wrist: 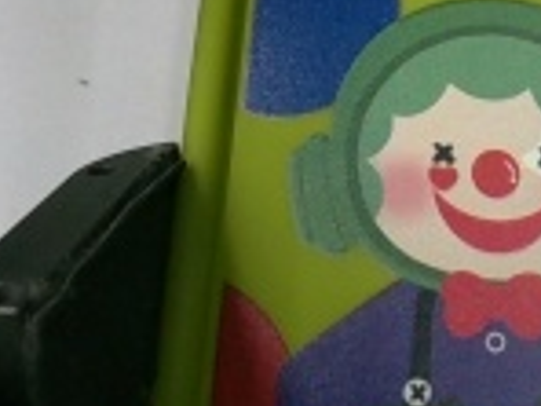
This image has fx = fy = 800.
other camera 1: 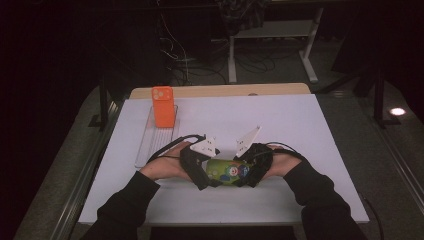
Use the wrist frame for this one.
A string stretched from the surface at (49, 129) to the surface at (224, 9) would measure 0.106 m.
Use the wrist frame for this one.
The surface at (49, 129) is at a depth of 0.188 m.
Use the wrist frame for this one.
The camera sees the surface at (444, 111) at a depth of 0.085 m.
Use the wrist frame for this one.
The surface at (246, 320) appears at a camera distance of 0.084 m.
